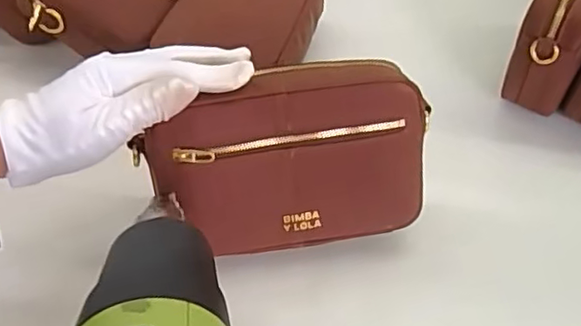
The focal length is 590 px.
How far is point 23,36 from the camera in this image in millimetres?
620

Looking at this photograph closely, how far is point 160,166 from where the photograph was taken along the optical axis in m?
0.388

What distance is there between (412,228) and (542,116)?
0.649 feet

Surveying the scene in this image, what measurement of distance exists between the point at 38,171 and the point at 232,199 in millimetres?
120

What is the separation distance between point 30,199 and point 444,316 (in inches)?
12.99

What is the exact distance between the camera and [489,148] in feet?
1.744

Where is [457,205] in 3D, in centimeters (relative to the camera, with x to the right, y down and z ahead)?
(14.0, 3.5, 48.1)

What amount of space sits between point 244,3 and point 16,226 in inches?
11.48

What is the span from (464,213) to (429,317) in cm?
10.1

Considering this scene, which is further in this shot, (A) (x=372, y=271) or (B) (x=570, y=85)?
(B) (x=570, y=85)

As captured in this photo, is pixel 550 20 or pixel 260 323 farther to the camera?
pixel 550 20

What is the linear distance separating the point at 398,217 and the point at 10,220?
0.965 ft

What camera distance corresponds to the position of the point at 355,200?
421mm

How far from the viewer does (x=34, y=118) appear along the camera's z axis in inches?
14.20

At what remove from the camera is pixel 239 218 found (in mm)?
417

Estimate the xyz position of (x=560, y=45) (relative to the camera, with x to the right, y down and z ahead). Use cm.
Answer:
(23.2, -10.1, 48.7)

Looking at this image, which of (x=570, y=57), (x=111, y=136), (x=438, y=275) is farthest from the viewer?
(x=570, y=57)

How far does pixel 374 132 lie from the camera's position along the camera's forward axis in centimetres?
39.8

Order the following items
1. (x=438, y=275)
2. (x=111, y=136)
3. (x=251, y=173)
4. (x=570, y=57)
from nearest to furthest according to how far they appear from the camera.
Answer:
(x=111, y=136), (x=251, y=173), (x=438, y=275), (x=570, y=57)

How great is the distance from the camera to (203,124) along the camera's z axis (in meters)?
0.383

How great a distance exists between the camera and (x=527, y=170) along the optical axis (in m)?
0.512

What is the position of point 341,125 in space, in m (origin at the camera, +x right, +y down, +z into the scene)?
(0.035, -0.026, 0.395)
